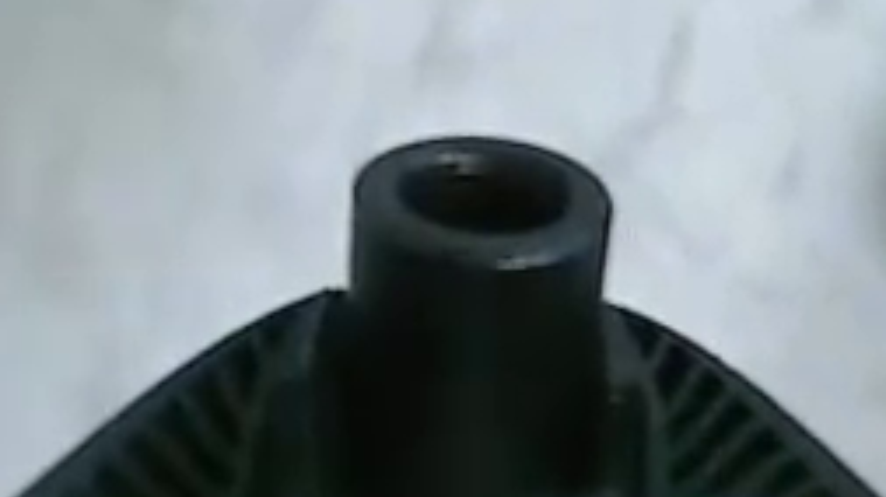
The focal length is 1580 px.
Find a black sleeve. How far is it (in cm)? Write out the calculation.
Position in the image: (478, 299)
Opposite edges: (313, 376), (614, 420)
Apparent size = sqrt((614 - 313)^2 + (420 - 376)^2) = 304 px
Actual size: about 2.4 cm
Depth = focal length * actual size / apparent size = 1580 * 2.4 / 304 = 12.5 cm
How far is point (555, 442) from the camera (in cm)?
12.2
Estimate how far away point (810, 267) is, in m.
0.239
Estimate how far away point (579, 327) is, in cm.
11.9
